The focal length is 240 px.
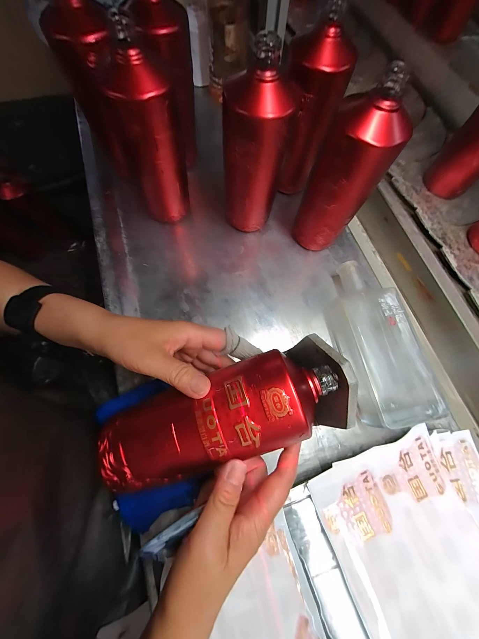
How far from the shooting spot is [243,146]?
27.4cm

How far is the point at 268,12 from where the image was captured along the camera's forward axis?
0.47 meters

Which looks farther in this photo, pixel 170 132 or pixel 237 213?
pixel 237 213

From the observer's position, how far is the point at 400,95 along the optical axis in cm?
23.2

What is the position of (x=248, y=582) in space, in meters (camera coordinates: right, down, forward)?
(0.010, 0.282, 0.257)

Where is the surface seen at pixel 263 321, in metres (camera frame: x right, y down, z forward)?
(0.036, 0.003, 0.360)

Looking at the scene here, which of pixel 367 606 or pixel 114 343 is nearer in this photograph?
pixel 114 343

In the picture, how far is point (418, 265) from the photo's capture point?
385mm

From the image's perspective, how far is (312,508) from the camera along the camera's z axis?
280 millimetres

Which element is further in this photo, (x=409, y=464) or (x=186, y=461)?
(x=409, y=464)

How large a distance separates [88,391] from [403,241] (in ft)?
1.73

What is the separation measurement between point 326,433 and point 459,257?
13.80 inches

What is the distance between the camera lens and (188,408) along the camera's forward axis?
212 millimetres

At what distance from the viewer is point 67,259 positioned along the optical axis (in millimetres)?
810

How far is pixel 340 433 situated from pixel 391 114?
36.3cm

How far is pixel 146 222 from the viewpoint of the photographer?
401 millimetres

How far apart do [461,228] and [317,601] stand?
568mm

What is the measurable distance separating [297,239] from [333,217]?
0.08 metres

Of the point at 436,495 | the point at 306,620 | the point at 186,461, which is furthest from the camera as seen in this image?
the point at 436,495

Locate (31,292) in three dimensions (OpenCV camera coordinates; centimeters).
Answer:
(-21.3, -2.8, 24.6)

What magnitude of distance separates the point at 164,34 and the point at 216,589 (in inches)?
22.10

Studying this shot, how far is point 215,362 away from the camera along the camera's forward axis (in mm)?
257

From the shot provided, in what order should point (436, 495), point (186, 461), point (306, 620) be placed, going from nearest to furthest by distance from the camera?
point (186, 461), point (306, 620), point (436, 495)
